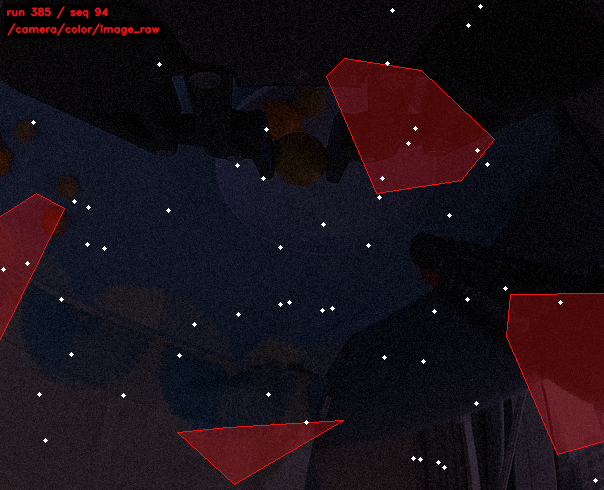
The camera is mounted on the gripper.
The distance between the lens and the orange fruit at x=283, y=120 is 0.228 metres.
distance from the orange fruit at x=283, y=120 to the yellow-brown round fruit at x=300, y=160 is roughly 0.126 metres
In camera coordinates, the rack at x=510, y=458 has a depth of 0.485 metres.
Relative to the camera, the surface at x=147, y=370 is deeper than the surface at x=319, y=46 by 0.430 metres.
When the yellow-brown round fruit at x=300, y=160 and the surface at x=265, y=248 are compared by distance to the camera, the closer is the yellow-brown round fruit at x=300, y=160.
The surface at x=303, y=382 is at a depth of 0.567 metres.
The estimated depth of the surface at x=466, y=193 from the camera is 0.298 metres.
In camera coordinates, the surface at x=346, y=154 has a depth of 0.103 metres.
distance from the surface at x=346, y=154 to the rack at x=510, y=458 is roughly 0.781 metres
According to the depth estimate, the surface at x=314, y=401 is 0.558 metres from the camera.
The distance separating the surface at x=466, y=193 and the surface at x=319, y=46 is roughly 0.300 metres.
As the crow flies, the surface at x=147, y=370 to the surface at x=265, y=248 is 0.325 metres.
